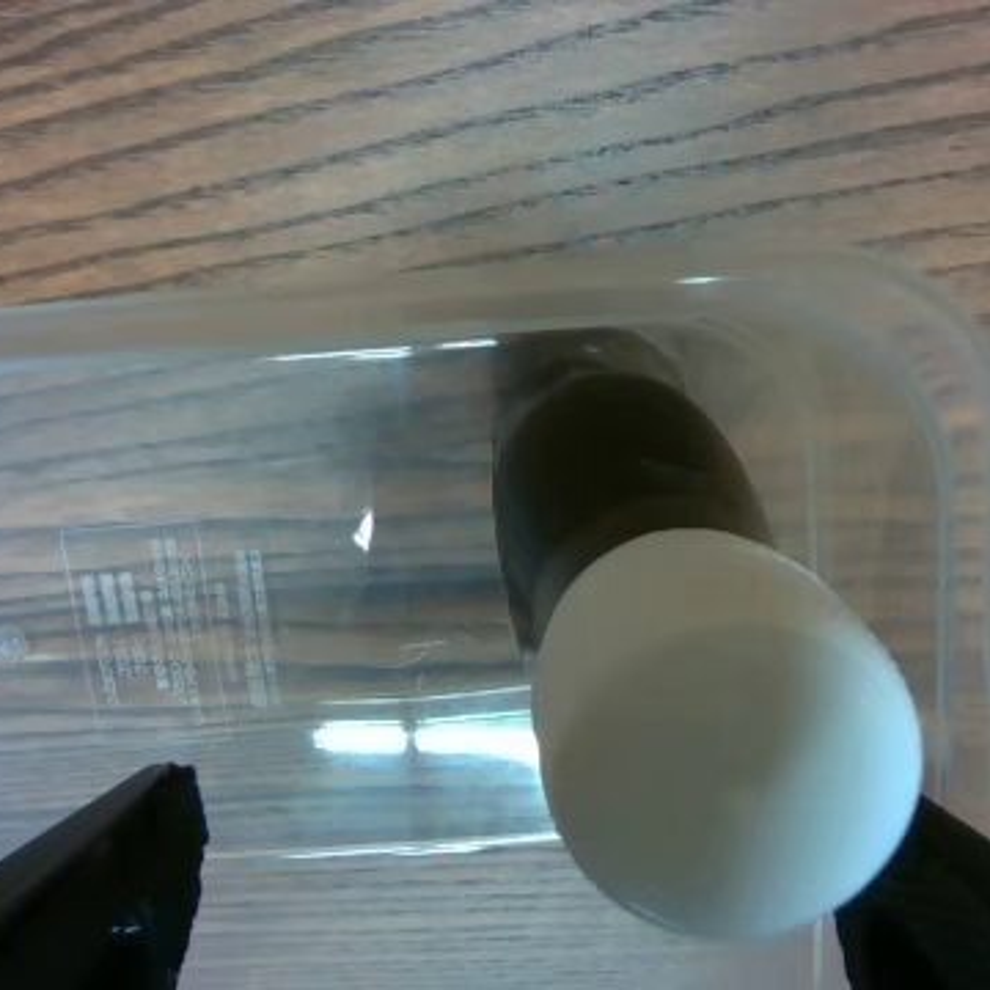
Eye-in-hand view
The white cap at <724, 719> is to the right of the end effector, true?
Yep

